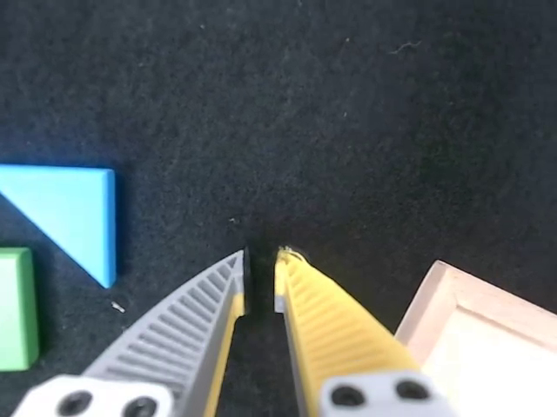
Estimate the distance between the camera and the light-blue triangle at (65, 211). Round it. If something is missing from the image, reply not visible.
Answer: 11 centimetres
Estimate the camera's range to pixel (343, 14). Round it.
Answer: 12 centimetres
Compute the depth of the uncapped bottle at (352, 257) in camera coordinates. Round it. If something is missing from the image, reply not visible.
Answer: not visible
